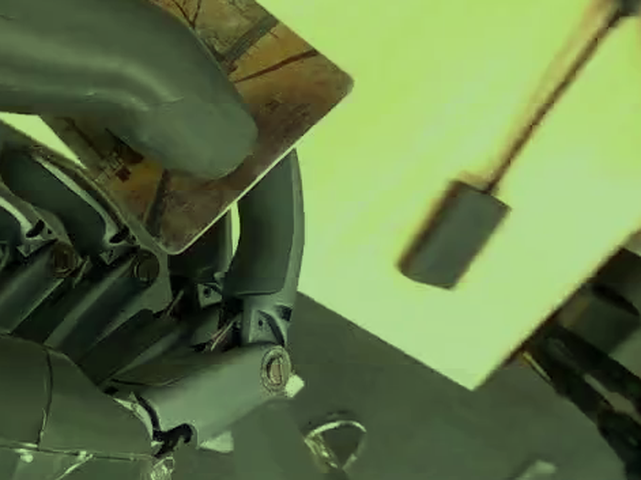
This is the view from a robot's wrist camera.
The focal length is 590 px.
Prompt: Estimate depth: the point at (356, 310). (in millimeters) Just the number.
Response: 413

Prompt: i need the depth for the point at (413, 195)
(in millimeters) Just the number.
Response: 371

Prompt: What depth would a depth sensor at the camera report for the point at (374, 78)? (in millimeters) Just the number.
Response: 301

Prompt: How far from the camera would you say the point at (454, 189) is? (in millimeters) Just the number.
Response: 388

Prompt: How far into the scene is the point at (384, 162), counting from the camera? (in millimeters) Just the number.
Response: 340

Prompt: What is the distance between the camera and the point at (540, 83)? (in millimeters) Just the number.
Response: 374

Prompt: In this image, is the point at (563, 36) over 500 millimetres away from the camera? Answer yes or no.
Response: no

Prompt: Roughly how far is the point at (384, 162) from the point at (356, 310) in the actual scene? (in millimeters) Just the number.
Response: 118

